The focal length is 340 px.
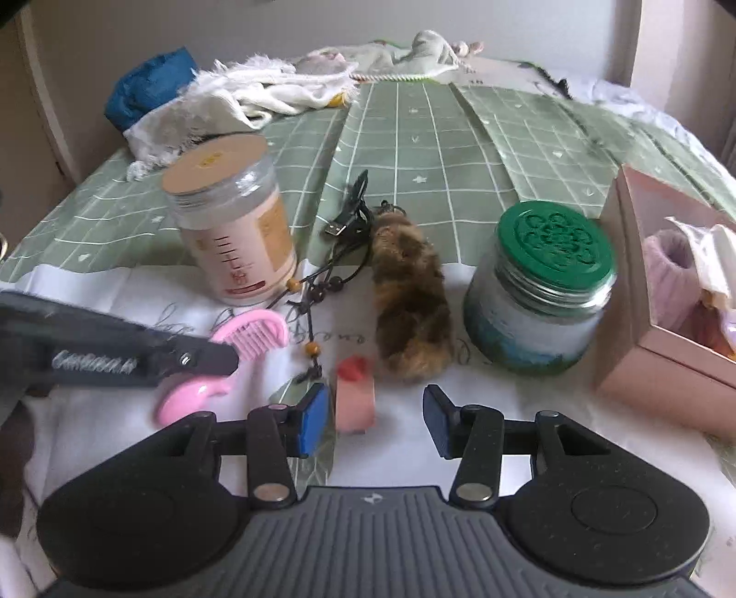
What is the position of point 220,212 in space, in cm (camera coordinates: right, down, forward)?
(-8.4, -5.3, 17.3)

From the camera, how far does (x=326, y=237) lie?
26.8 centimetres

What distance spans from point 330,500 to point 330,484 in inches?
4.48

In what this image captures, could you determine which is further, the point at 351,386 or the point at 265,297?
the point at 265,297

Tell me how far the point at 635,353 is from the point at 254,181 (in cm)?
22.4

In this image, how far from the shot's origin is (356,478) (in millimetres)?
154

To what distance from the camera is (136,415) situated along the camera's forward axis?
6.85 inches

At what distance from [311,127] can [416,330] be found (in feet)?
1.197

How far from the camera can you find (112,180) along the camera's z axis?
0.394m

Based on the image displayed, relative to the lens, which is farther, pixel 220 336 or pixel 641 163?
pixel 641 163

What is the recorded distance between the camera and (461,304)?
215 millimetres

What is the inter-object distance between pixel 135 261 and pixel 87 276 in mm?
71

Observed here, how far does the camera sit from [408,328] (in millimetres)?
177

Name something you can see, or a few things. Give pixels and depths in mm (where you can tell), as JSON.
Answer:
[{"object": "pink box", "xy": [663, 313], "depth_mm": 172}, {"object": "green checked cover", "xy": [436, 138], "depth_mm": 375}, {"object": "red heart", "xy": [353, 396], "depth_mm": 174}, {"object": "green-lidded jar", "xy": [543, 285], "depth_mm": 139}, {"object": "beaded cord", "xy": [317, 293]}]

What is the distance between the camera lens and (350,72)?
52.7 cm

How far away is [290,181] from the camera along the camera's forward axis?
32.5 cm

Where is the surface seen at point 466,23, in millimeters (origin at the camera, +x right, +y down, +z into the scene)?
(350, -1048, 897)

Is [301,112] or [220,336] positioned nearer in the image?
[220,336]
